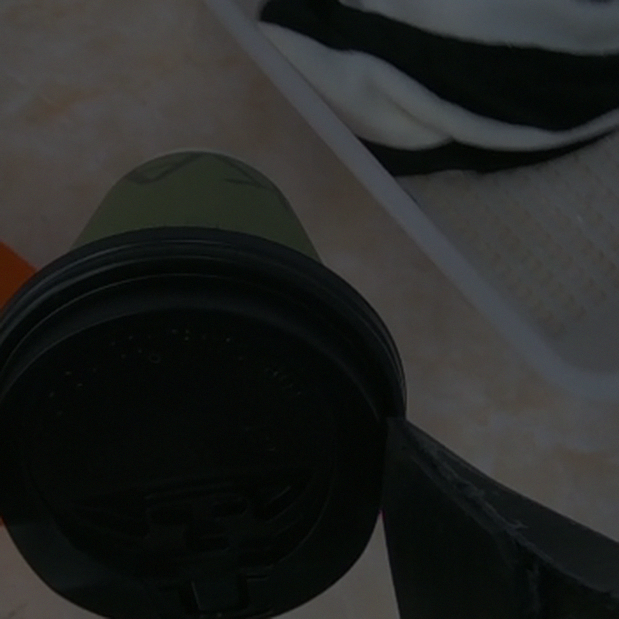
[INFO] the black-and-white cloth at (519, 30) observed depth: 0.362 m
